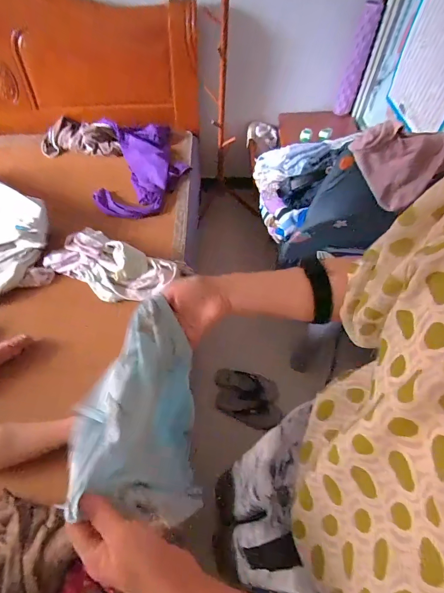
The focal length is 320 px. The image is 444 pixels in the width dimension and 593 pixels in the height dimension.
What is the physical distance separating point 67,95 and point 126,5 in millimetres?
571

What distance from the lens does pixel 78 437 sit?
37.3cm

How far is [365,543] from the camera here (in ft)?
0.89

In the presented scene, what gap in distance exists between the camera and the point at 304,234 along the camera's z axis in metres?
1.28

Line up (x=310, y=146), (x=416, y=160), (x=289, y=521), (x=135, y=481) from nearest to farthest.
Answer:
1. (x=135, y=481)
2. (x=289, y=521)
3. (x=416, y=160)
4. (x=310, y=146)

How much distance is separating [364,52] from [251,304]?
181.5cm

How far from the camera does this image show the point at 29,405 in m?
0.94

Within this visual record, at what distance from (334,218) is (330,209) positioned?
0.04 meters

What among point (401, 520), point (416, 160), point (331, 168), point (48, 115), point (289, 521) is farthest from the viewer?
point (48, 115)

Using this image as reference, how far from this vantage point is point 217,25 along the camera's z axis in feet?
4.65

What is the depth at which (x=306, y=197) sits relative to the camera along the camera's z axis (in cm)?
127.9

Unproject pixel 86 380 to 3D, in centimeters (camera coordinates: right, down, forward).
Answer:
(-47.3, 28.9, 104.9)

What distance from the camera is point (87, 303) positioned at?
3.642 ft

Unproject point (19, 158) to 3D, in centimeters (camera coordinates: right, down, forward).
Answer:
(-123.8, -82.9, 186.1)

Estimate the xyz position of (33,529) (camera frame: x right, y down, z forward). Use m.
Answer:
(-0.388, 0.475, 0.599)

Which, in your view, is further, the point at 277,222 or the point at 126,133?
the point at 126,133

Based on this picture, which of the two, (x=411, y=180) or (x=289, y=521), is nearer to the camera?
(x=289, y=521)

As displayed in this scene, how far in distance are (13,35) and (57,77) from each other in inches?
9.14

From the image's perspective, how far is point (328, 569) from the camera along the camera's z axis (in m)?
0.30

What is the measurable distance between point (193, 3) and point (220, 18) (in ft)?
0.86

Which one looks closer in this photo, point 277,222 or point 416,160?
point 416,160

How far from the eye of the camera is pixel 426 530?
226mm

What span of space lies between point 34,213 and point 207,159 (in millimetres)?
1012
